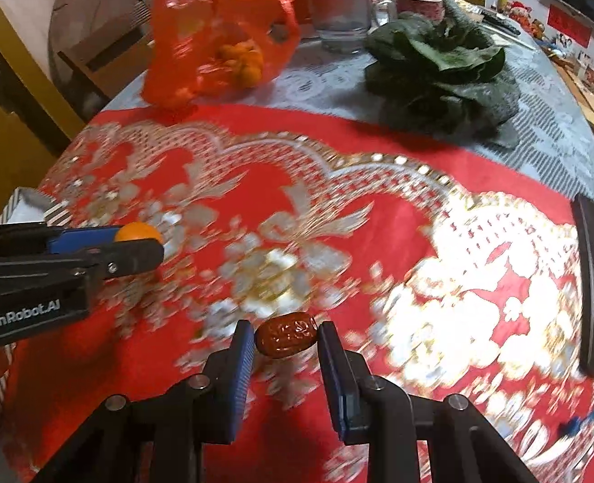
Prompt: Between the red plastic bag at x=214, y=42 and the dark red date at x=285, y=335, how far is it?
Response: 432 mm

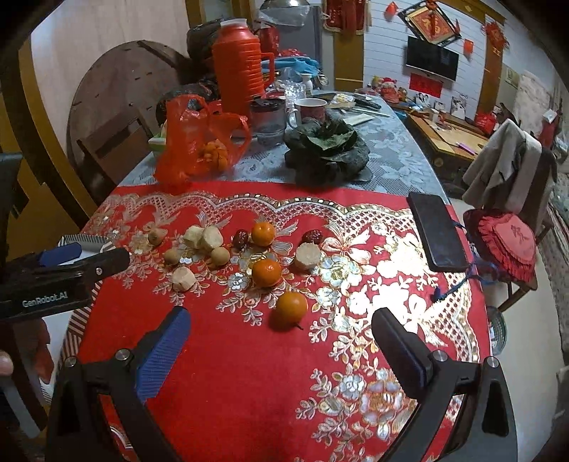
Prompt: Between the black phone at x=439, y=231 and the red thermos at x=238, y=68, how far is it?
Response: 552 mm

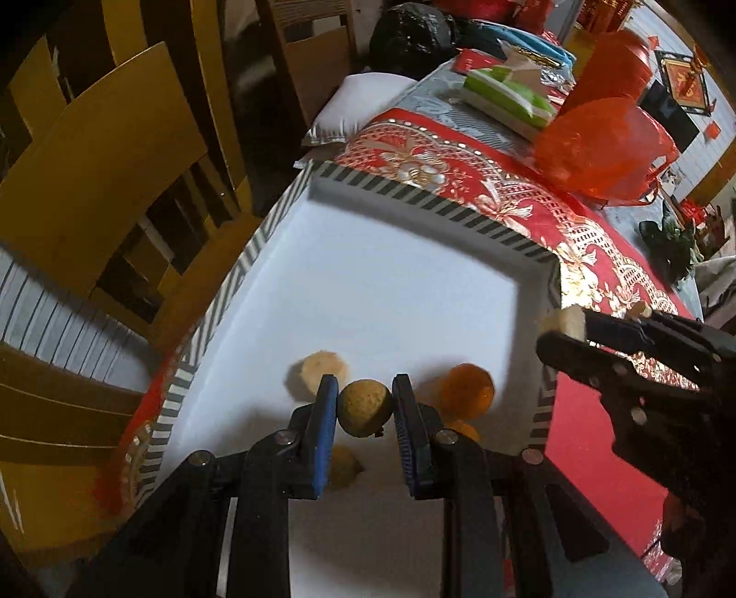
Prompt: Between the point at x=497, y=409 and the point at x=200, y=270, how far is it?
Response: 598 mm

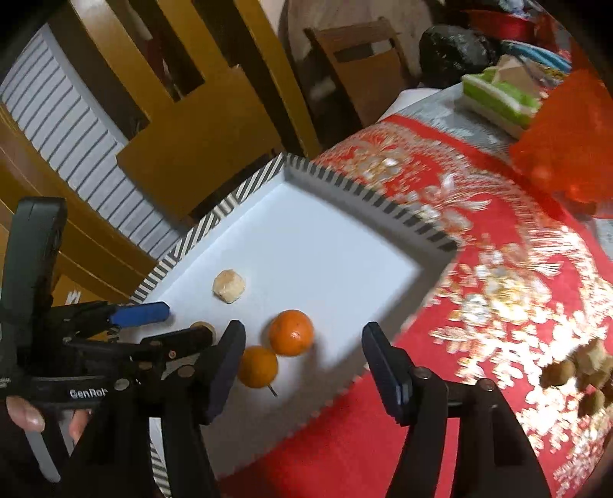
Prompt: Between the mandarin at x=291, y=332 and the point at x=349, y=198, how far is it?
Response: 140 mm

